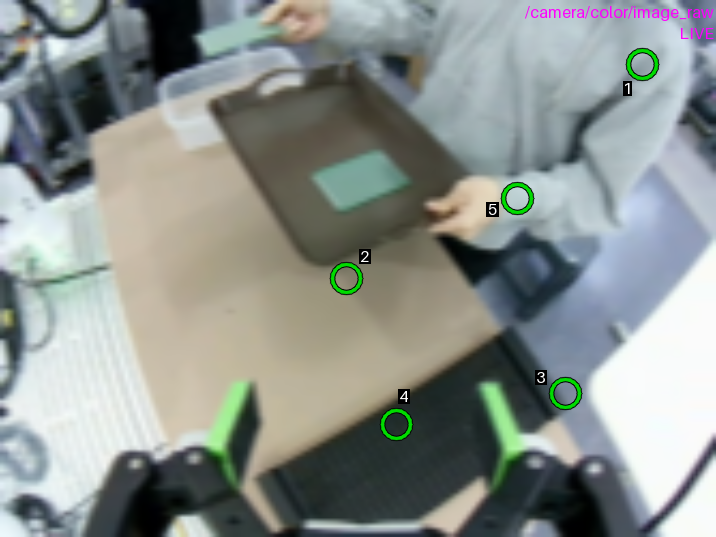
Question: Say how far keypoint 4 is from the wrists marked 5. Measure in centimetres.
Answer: 38.0cm

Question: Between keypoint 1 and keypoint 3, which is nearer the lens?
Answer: Keypoint 1

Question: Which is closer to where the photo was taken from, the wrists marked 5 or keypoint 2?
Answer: The wrists marked 5

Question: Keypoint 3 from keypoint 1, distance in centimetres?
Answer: 154.1cm

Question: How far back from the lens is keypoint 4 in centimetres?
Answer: 59.3cm

